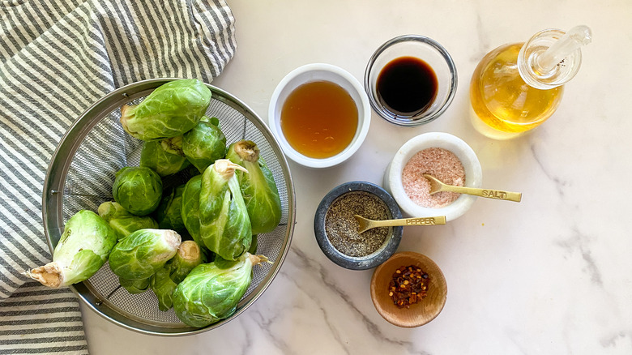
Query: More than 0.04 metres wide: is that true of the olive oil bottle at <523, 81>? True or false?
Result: True
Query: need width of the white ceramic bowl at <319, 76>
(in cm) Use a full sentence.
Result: To fit around the white ceramic bowl at <319, 76>, the fingers should spread 9.1 centimetres.
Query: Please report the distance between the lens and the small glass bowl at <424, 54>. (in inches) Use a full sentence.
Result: From the viewpoint of this photo, the small glass bowl at <424, 54> is 23.6 inches away.
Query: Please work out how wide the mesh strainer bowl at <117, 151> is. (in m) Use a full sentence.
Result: Edge to edge, the mesh strainer bowl at <117, 151> spans 0.210 metres.
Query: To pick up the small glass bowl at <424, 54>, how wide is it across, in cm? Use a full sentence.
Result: Measured across, the small glass bowl at <424, 54> comes to 8.3 centimetres.
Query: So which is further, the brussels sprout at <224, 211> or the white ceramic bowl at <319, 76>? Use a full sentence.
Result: In terms of distance to the camera, between the brussels sprout at <224, 211> and the white ceramic bowl at <319, 76> the larger belongs to the white ceramic bowl.
